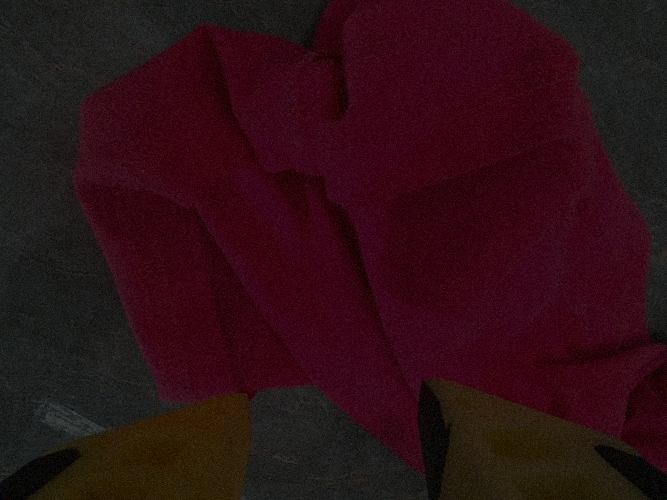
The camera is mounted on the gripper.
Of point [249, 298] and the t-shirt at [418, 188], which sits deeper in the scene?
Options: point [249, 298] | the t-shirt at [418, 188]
point [249, 298]
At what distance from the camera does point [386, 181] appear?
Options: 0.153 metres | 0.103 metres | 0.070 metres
0.103 metres
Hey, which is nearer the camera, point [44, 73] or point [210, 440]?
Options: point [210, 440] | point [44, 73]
point [210, 440]
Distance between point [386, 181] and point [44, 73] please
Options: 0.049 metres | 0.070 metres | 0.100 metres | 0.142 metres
0.100 metres
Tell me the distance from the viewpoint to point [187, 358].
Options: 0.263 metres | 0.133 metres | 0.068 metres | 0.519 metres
0.133 metres
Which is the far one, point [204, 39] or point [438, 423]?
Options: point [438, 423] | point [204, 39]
point [204, 39]
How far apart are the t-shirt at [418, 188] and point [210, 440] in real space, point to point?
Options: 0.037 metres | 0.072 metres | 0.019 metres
0.072 metres
